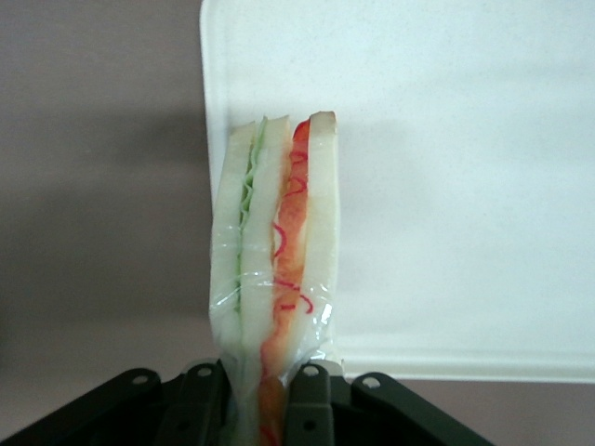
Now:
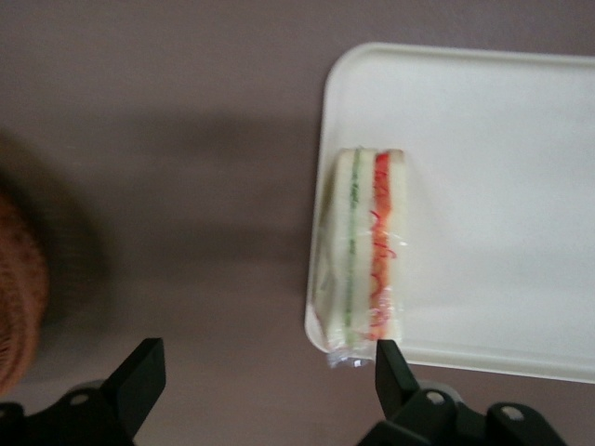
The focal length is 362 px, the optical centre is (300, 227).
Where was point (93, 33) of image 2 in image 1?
out of view
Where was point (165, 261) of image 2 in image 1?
[45, 272]
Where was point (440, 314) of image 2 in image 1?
[391, 311]
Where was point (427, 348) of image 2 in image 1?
[380, 354]
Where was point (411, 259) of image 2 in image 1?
[348, 246]
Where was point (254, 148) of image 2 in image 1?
[129, 116]
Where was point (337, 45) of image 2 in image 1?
out of view
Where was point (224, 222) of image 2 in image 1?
[109, 216]
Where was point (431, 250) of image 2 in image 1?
[372, 233]
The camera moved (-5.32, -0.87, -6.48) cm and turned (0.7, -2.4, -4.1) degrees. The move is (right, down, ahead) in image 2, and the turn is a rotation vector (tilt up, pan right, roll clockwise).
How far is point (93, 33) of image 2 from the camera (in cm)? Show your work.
Match in image 1: out of view, so can't triangulate
Estimated depth ≈ 26.9 cm
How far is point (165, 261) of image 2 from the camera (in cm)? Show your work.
Match in image 1: (45, 272)
Lens distortion: small
Corrected for the turn = (45, 272) rotated by (-0.7, 2.4, 4.1) degrees = (64, 258)
Disparity in x = 64 - 165 = -101 px
Pixels from centre = 64 - 300 = -236 px
Depth = (focal length × move right - pixels from centre × move ahead) / disparity = (362 × (-5.32) - (-236) × (-6.48)) / (-101) = (-1925.84 - 1529.28) / (-101) = -3455.12 / (-101) = 34.2 cm
